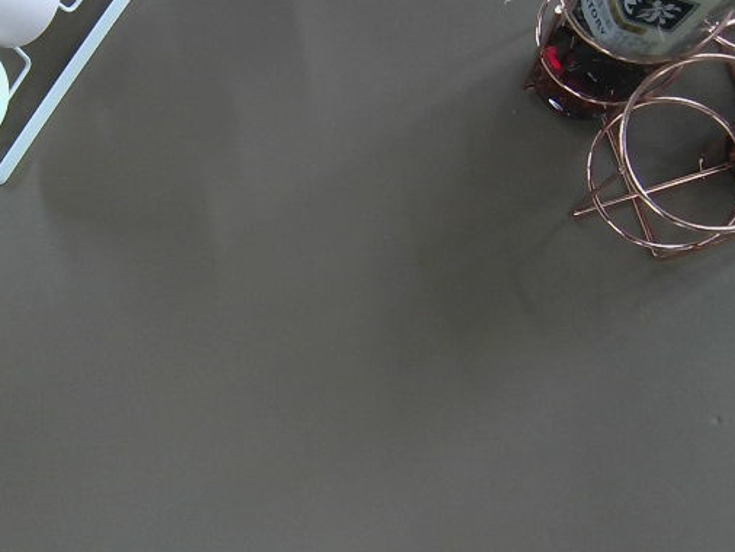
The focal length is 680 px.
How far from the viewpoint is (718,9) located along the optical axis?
0.287 meters

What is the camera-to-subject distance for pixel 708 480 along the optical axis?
0.414 meters

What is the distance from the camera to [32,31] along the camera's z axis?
0.377m

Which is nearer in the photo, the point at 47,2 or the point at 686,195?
the point at 47,2

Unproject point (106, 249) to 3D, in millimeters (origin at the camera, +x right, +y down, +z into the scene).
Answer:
(-177, -18, 451)

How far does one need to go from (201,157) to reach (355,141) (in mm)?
105

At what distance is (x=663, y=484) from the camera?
0.415 metres

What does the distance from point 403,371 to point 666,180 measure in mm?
206

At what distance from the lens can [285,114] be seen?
45.4cm

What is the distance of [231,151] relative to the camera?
45.3cm

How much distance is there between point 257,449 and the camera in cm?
43.0

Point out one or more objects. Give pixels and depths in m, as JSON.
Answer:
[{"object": "white rack", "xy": [70, 83], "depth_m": 0.464}]

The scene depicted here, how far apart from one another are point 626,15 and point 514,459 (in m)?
0.258

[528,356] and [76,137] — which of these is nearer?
[528,356]

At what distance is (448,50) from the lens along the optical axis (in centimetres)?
45.3

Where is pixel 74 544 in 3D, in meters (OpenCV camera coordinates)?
(-0.189, 0.173, 0.429)

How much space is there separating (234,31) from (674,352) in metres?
0.356

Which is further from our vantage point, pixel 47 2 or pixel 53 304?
pixel 53 304
